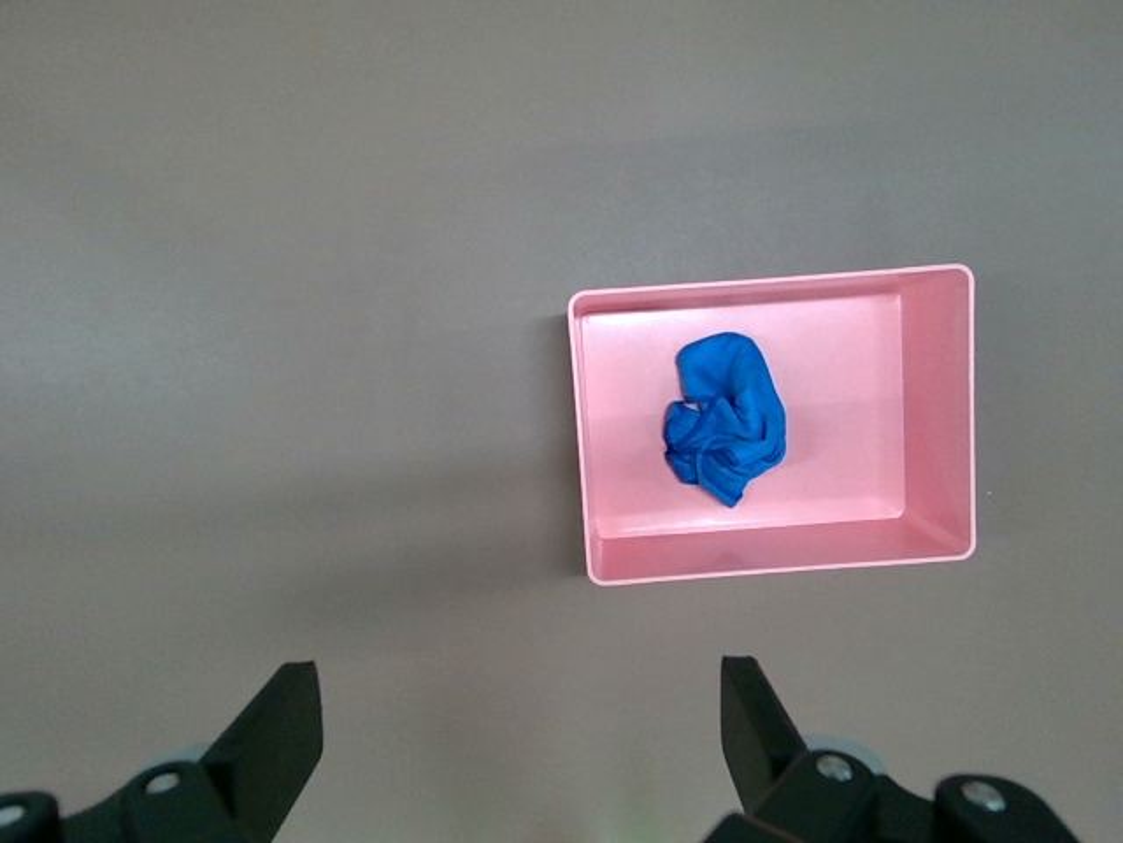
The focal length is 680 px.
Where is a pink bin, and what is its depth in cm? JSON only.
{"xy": [867, 350], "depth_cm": 63.1}
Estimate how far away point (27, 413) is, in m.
0.655
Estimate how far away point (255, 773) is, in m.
0.119
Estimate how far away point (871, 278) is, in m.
0.555
